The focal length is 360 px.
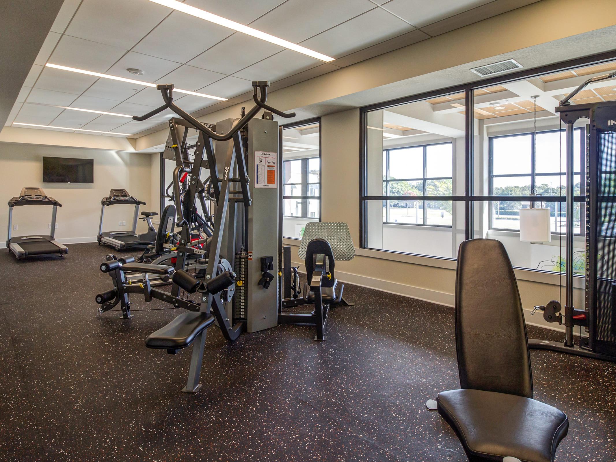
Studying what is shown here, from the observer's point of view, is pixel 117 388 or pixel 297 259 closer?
pixel 117 388

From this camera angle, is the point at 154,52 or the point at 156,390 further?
the point at 154,52

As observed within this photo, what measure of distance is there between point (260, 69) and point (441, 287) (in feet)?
10.8

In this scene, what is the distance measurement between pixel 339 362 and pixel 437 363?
689 millimetres

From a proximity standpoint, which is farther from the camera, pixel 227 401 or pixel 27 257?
pixel 27 257

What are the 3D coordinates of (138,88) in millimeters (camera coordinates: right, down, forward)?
(-2362, -1990, 5054)

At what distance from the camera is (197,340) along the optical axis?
2200 millimetres

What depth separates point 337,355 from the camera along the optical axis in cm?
265

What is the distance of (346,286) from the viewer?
4799 millimetres

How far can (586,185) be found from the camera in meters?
2.57

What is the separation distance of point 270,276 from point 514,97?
4.31 metres

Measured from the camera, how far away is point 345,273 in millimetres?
5033

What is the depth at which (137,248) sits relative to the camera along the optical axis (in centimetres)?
797

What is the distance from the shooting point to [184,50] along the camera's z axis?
12.3 ft

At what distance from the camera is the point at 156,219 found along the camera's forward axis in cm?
1038

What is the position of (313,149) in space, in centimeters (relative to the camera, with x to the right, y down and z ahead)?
(13, -186, 824)

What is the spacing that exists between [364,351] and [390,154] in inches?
212

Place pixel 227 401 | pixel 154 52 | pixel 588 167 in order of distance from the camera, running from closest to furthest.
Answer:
pixel 227 401 < pixel 588 167 < pixel 154 52

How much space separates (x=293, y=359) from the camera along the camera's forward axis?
8.50 feet

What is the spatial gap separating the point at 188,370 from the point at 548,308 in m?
2.69

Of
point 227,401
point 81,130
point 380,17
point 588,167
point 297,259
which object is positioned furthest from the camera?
point 81,130

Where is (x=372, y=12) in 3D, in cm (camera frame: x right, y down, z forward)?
(53, -179, 295)

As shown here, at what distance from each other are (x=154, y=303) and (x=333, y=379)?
263 cm
